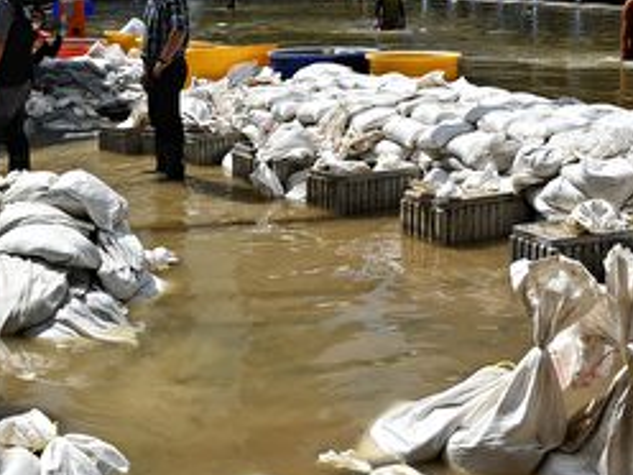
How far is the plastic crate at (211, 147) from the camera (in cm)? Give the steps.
Edge pixels: (185, 141), (237, 141)
Physical size ~ 37.0 cm
Size in the image = 237 - 185 = 52 px
Focal length ~ 1070 px
Distance from the camera = focal length * physical size / size in the image = 1070 * 37.0 / 52 = 761.3 cm
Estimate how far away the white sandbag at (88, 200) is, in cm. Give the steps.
Edge pixels: (51, 182), (128, 226)
Physical size ~ 38.6 cm
Size in the image = sqrt((128 - 51)**2 + (226 - 182)**2) = 89 px
Distance from the camera = focal length * physical size / size in the image = 1070 * 38.6 / 89 = 464.1 cm
